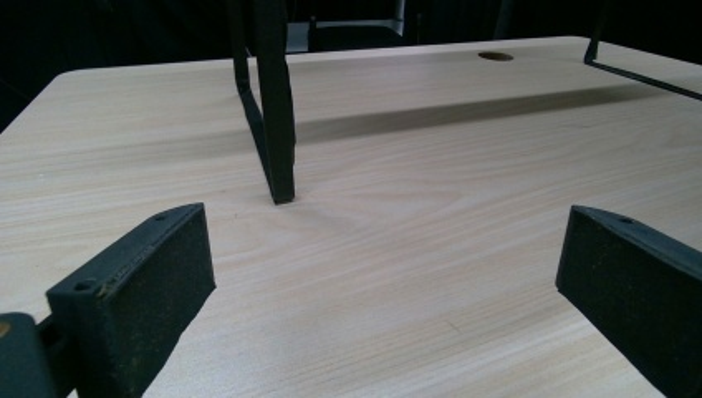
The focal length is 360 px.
Point (x=555, y=314) or point (x=394, y=219): which one is nearer the camera?
Point (x=555, y=314) is closer.

Find the real distance, not the image one, between point (x=391, y=62) and point (x=394, y=219). [centimetres]
Around 32.6cm, point to point.

what depth is point (x=30, y=75) at
[centimetres]
About 123.8cm.

Given point (x=355, y=332) and point (x=133, y=48), return the one closer to the camera.
I'd say point (x=355, y=332).

